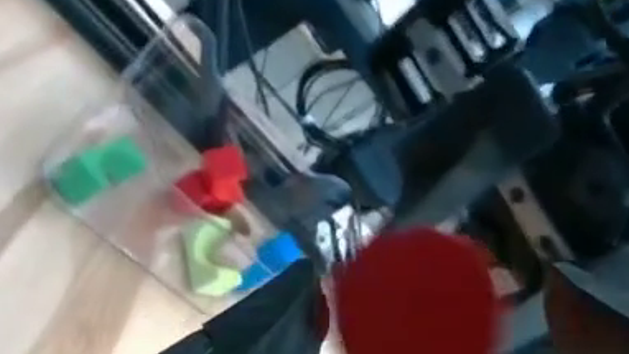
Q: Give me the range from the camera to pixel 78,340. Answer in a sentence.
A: The depth is 35.5 centimetres.
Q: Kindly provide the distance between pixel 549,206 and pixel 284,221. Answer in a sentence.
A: My estimate is 42.7 centimetres.
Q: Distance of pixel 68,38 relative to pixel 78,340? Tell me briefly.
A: roughly 26.8 centimetres
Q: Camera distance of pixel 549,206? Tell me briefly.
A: Approximately 18.1 centimetres.
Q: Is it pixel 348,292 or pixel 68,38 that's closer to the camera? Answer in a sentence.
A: That would be pixel 348,292.
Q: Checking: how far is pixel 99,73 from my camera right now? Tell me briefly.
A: About 50.7 centimetres.
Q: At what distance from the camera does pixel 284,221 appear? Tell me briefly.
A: Looks like 59.1 centimetres.
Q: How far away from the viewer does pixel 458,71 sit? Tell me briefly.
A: Around 20.1 centimetres.
